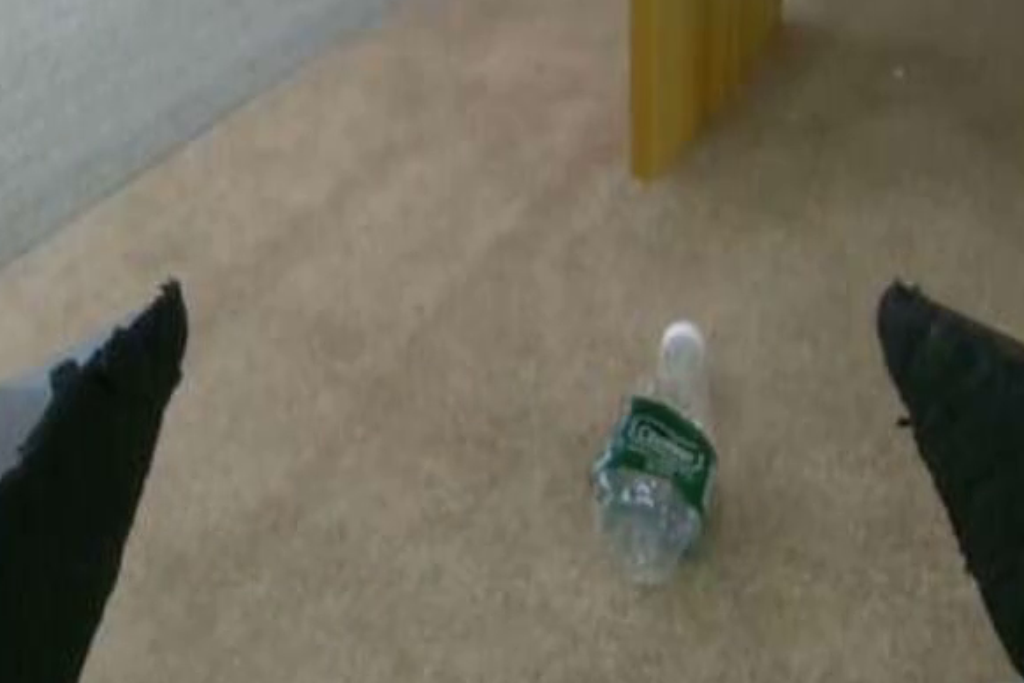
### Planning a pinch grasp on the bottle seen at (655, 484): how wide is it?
Around 2.8 inches.

